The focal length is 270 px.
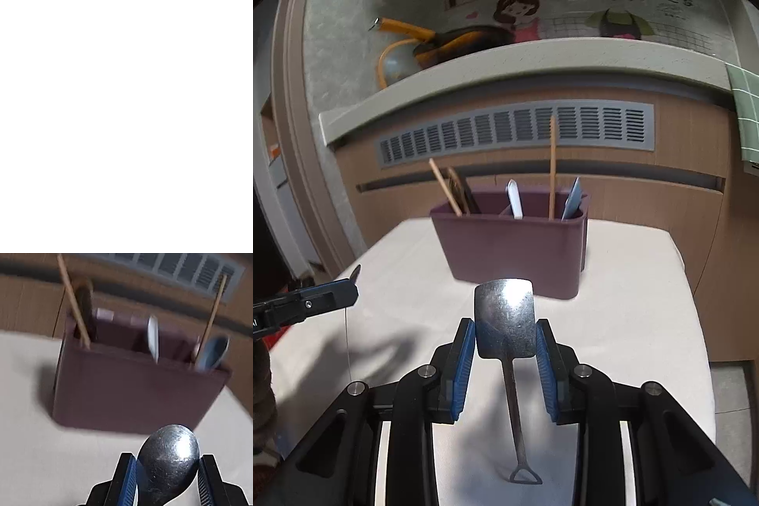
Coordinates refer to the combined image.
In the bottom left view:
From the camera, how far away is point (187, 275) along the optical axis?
0.429m

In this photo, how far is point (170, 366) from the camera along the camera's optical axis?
0.860 ft

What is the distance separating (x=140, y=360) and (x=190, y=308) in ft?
0.886

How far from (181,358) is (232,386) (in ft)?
1.084

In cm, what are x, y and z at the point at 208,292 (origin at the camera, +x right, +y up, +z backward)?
(14.5, 16.0, -45.9)

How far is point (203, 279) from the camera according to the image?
441mm

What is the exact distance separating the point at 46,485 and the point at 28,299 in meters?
0.286

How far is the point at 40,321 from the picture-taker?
41.6 centimetres

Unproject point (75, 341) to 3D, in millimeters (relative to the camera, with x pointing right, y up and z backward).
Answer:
(-46, 33, -237)

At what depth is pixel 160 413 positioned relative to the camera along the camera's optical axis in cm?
30.2

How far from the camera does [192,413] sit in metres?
0.313

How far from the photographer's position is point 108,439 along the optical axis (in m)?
0.297

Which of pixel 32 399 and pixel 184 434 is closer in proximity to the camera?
pixel 184 434

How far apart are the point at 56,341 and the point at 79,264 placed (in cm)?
13.1

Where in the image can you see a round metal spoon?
(170, 455)

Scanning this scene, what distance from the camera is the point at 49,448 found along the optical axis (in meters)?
0.259

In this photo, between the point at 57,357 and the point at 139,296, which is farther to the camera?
the point at 139,296

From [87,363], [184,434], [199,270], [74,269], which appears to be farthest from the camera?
[199,270]
